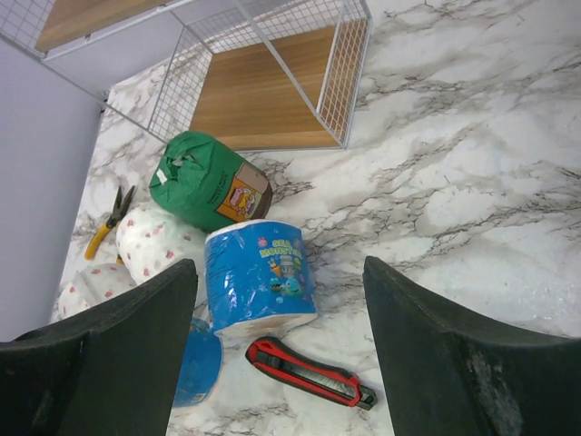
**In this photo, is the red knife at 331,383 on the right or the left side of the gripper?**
right

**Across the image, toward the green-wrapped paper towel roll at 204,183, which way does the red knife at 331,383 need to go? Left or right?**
left

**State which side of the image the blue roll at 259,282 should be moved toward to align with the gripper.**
right

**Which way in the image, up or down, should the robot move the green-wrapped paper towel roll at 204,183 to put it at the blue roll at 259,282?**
down

